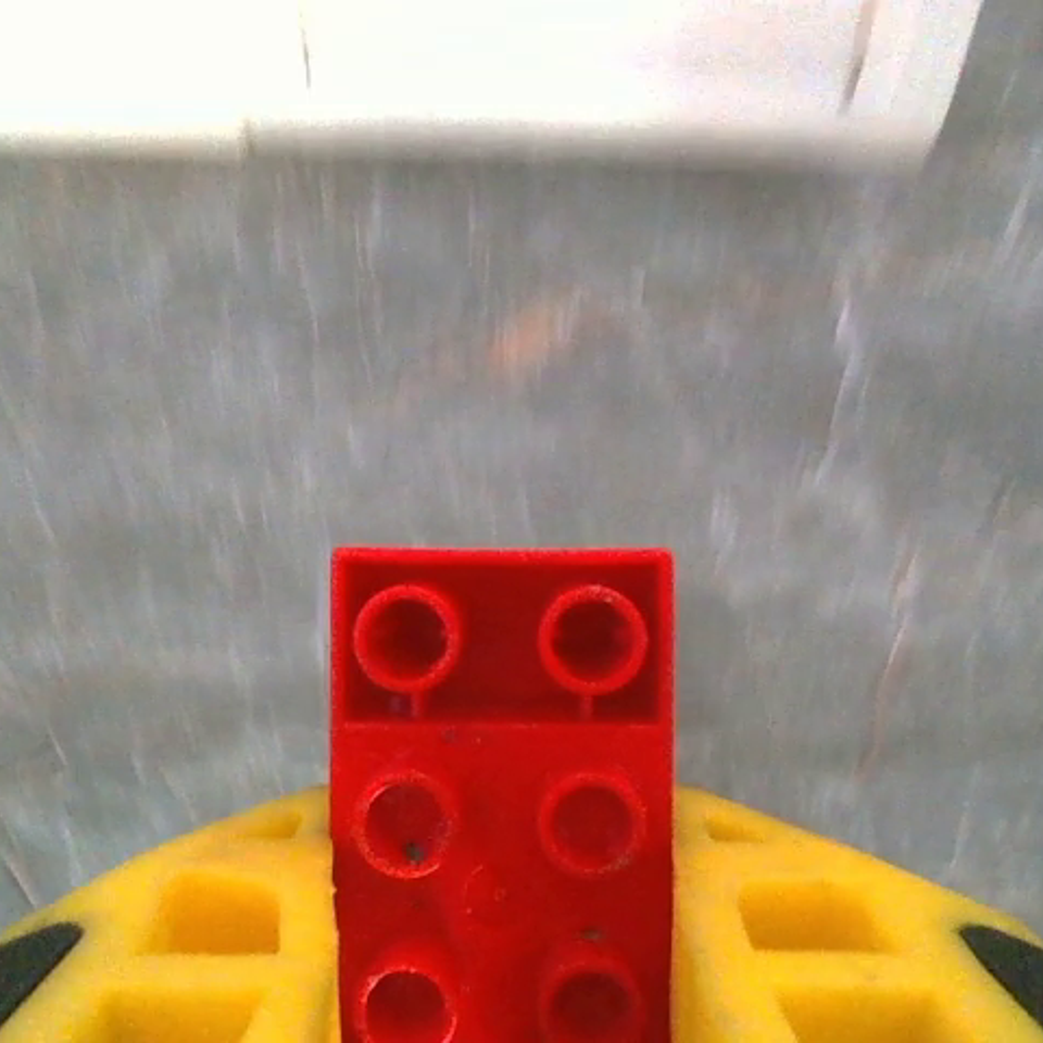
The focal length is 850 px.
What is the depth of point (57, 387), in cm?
18.1
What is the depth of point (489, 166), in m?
0.18
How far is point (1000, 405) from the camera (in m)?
0.16
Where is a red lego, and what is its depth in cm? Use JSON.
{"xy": [503, 705], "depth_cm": 7.6}
